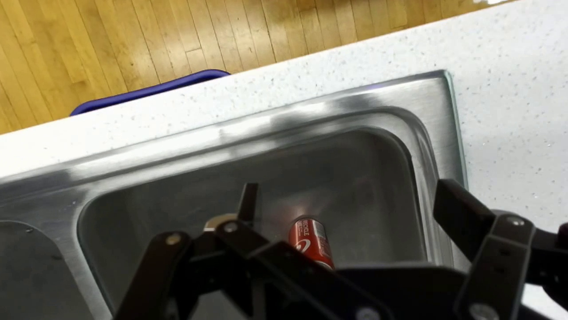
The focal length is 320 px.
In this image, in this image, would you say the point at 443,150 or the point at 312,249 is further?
the point at 312,249

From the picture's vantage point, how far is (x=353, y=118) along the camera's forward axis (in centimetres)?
31.4

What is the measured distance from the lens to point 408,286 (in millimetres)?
86

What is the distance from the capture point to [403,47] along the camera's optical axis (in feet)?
0.972

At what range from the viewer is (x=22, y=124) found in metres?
1.183

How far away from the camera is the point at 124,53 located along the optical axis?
1.112m

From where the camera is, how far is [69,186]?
1.074 feet

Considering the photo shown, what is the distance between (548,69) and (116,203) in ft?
1.603

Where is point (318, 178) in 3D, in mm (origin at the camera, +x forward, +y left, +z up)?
(461, -45, -32)

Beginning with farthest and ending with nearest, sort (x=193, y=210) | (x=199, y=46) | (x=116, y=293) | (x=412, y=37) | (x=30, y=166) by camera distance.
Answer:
(x=199, y=46) > (x=193, y=210) > (x=116, y=293) > (x=30, y=166) > (x=412, y=37)

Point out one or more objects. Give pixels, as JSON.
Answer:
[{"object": "blue bin", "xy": [150, 90]}]

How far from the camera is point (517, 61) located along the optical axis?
301 mm

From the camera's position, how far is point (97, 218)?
36.5cm

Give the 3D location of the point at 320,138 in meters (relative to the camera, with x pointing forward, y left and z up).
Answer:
(0.326, -0.033, 0.018)

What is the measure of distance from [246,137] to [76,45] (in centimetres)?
110.3

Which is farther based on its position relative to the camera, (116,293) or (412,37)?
(116,293)

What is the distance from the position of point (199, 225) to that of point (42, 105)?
105.3 cm

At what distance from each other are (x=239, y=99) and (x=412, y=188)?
0.200 m
